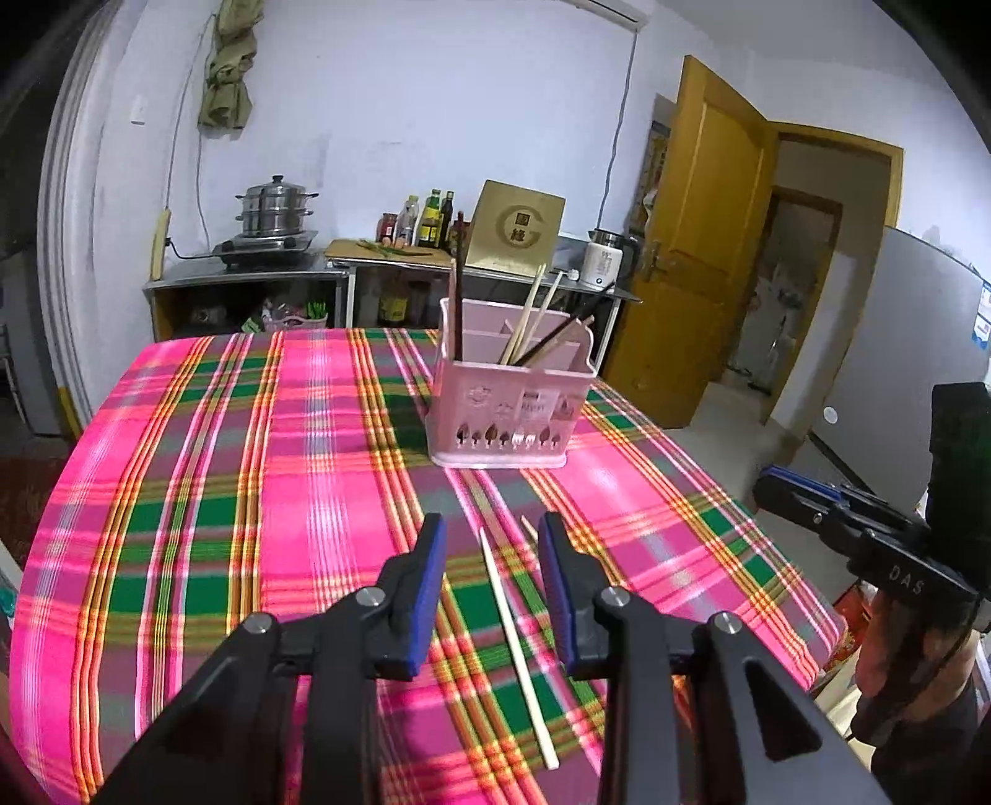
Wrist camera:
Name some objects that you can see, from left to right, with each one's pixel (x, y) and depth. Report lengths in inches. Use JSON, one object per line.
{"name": "wooden cutting board", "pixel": [342, 249], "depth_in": 43.2}
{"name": "pink plastic basket", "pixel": [483, 413], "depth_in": 13.7}
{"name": "wooden chopstick", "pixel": [508, 622], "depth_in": 9.4}
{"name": "gold cardboard box", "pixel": [515, 230], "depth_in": 45.0}
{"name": "white electric kettle", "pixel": [602, 265], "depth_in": 50.9}
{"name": "wooden door", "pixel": [708, 217], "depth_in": 53.6}

